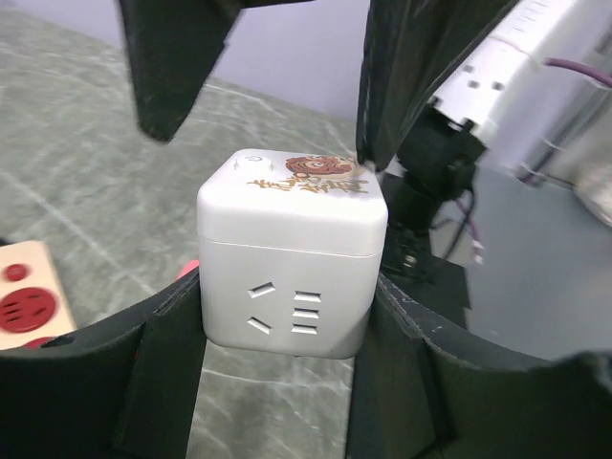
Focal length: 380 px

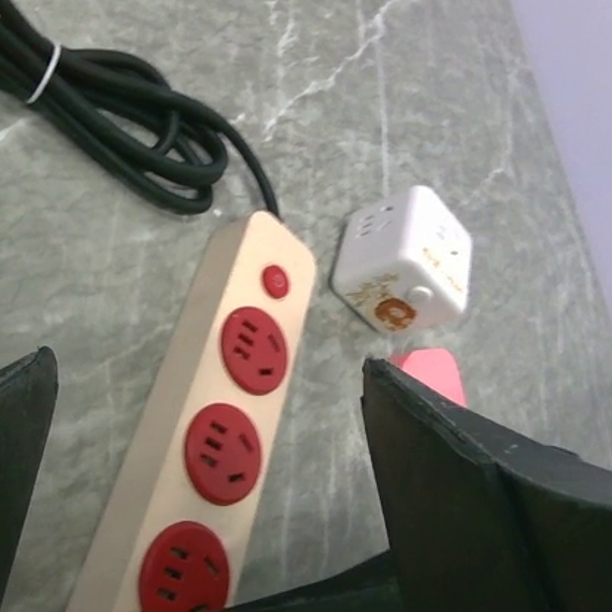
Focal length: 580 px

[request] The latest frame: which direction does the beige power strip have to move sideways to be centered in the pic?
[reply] right
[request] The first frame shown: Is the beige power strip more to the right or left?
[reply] left
